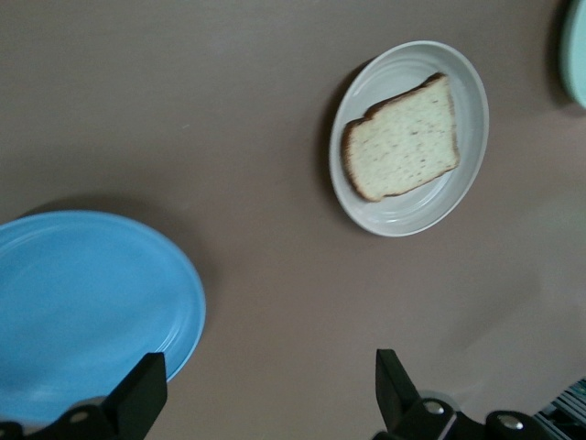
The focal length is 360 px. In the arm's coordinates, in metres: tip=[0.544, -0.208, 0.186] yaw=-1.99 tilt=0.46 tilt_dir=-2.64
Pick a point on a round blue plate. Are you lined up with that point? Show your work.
Round blue plate: pixel (87, 303)
Spot straight below the gripper: (207, 222)
Gap right in the image ≈ -0.112 m
Gap up in the image ≈ -0.053 m
Image right, in the arm's axes = (cos(yaw), sin(yaw)) = (cos(-1.99), sin(-1.99)) = (-0.407, -0.913)
Image up, in the arm's axes = (-sin(yaw), cos(yaw)) = (0.913, -0.407)
Move = gap right × image right + gap up × image up = -0.112 × (-0.407, -0.913) + (-0.053) × (0.913, -0.407) = (-0.003, 0.124) m
Goal = tip + move = (0.544, -0.208) + (-0.003, 0.124) = (0.541, -0.084) m
Distance to move = √((-0.003)² + 0.124²) = 0.124 m
Lined up (within 0.02 m)? 0.124 ≥ 0.02, so no
